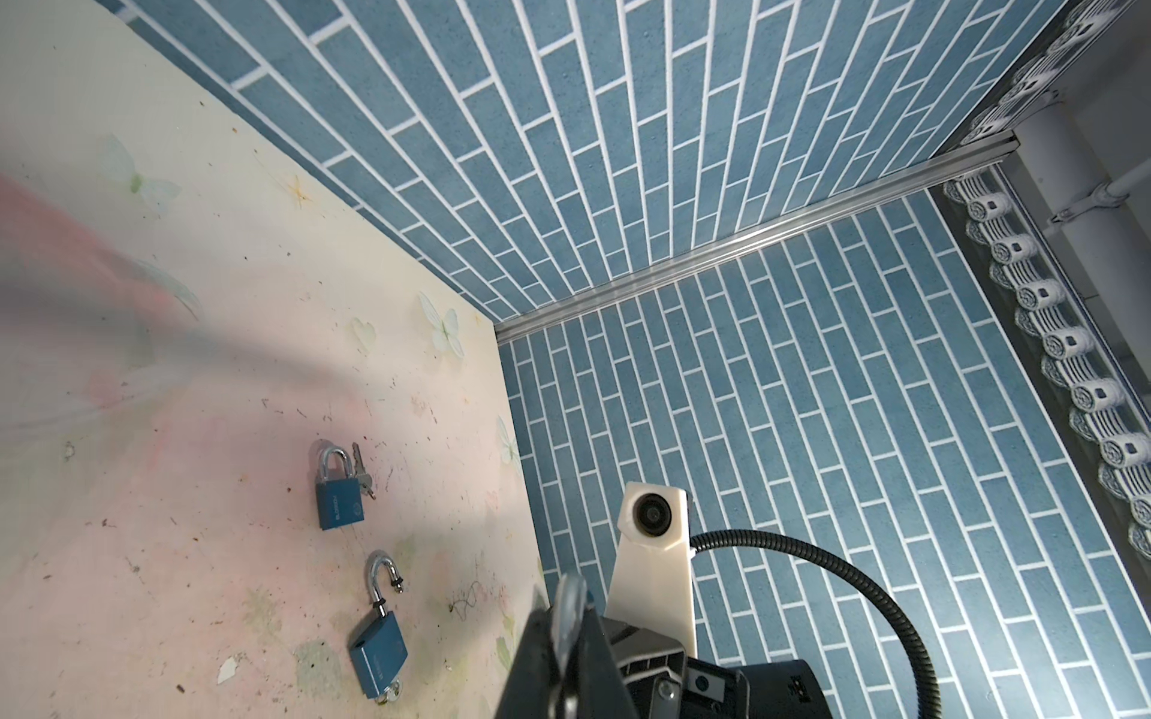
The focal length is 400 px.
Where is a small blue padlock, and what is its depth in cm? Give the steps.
Location: (337, 492)
Endpoints: (333, 445), (342, 525)
Size in the image = √((342 − 333)² + (525 − 445)²) = 81 px
Actual size ≈ 6.5 cm
Depth = focal length × actual size ÷ size in the image = 400 × 6.5 ÷ 81 = 32.1 cm
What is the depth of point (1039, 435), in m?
0.617
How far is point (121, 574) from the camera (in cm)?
20.0
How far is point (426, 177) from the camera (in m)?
0.466
